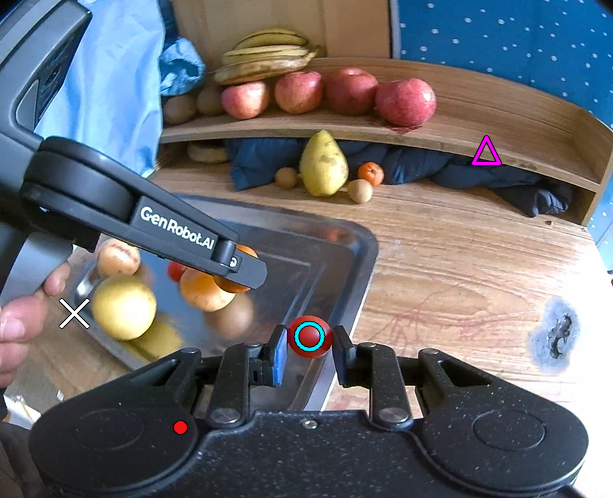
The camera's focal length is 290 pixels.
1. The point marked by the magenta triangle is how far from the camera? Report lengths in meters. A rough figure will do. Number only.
0.25
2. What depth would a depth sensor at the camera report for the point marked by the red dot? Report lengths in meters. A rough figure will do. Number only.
0.05
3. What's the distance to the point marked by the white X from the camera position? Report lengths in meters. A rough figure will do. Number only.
0.23
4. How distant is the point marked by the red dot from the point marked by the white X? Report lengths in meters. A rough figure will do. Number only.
0.28
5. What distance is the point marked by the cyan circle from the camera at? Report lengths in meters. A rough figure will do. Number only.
0.13
